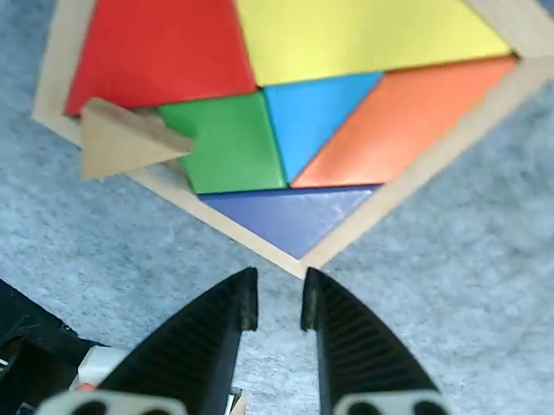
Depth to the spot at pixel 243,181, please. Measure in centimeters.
Estimated at 13.8 cm.
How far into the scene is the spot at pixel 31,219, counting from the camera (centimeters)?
Depth: 18.4 cm.
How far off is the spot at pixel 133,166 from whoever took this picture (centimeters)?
Roughly 13.2 cm.
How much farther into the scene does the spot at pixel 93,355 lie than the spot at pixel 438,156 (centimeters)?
Just about 11.8 cm.
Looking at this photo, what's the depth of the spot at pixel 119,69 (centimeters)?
Maybe 12.0 cm.
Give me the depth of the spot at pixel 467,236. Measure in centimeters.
It's roughly 14.8 cm from the lens.
